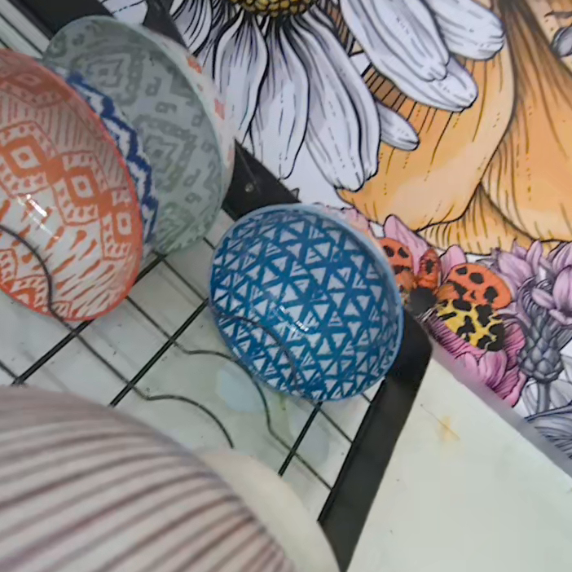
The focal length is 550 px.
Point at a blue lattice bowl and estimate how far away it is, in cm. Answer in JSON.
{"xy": [305, 297], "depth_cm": 35.9}
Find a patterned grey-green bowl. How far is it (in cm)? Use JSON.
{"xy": [121, 53], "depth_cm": 28.3}
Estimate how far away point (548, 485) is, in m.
0.473
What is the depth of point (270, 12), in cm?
37.8
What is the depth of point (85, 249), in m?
0.297
